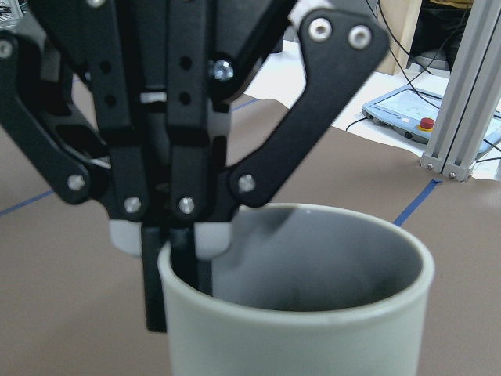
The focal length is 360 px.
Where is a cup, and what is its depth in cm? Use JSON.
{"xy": [321, 287], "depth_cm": 16.1}
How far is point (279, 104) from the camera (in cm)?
73.9
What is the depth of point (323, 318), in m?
0.088
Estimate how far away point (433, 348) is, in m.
0.332
